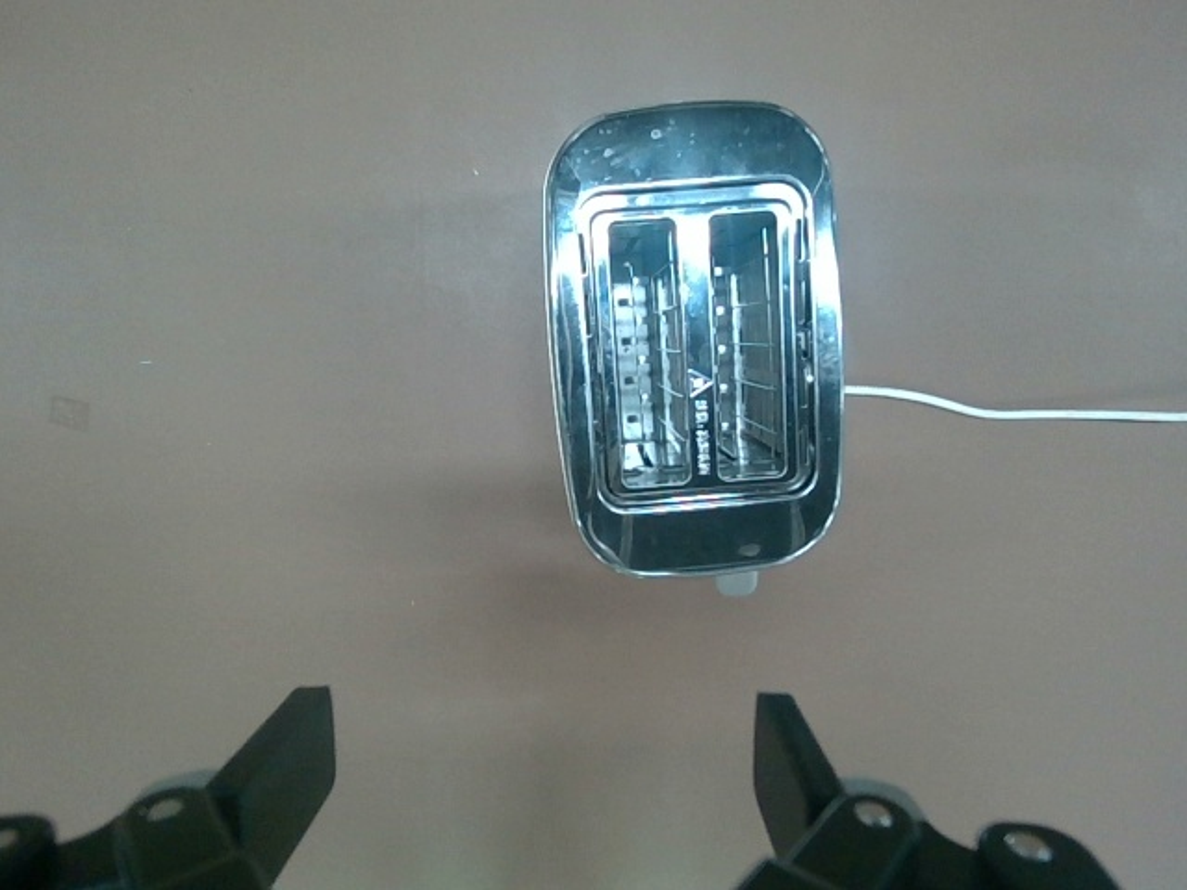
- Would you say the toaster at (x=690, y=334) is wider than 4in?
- yes
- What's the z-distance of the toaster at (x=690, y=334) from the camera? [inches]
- 14.8in
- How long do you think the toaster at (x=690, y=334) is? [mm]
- 245mm
